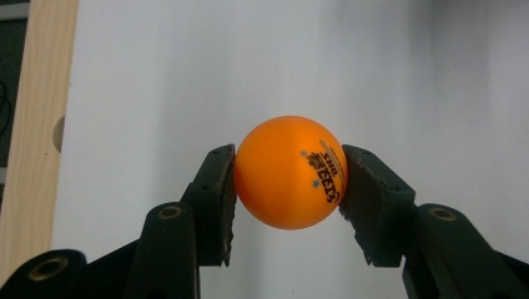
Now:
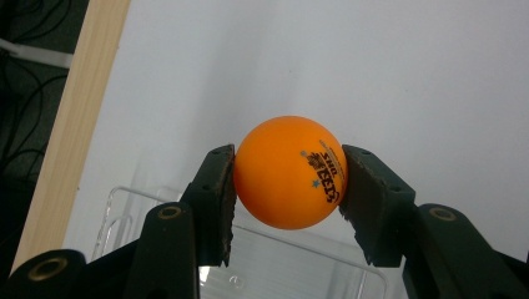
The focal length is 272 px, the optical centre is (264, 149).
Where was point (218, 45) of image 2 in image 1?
hidden
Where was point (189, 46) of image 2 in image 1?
hidden
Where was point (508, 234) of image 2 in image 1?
out of view
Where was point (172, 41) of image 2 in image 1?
hidden
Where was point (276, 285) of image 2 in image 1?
out of view
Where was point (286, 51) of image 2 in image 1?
[280, 260]
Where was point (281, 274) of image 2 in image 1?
out of view
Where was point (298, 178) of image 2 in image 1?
moved
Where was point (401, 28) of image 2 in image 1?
hidden
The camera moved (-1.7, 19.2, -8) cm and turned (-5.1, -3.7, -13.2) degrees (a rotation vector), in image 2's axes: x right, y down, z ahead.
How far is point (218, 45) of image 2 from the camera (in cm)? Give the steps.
Match in image 1: hidden, so can't triangulate
Depth ~ 33.8 cm
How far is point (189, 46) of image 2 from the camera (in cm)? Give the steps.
Match in image 1: hidden, so can't triangulate
Depth ~ 34.7 cm
